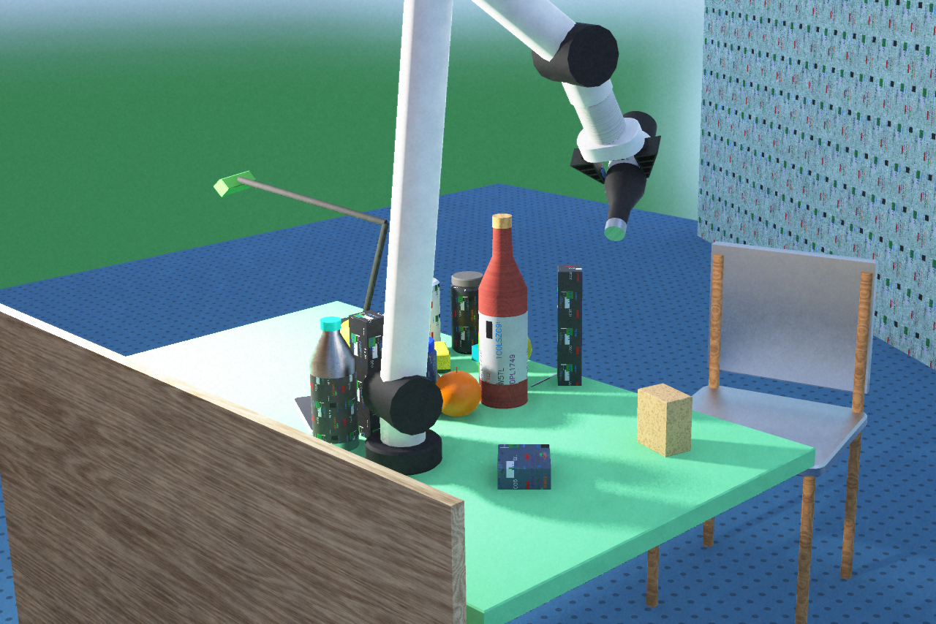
Which is farther away in this picture, the bottle at column 334, row 388 or the spot at pixel column 284, row 511?
Answer: bottle at column 334, row 388
Can you tell how far the spot at pixel column 488, row 322 is from the camera, in metres? Just the number.
Answer: 2.14
I want to know how far the spot at pixel column 284, row 511 is from the bottle at column 334, row 388. [metres] Just the number.
Answer: 0.30
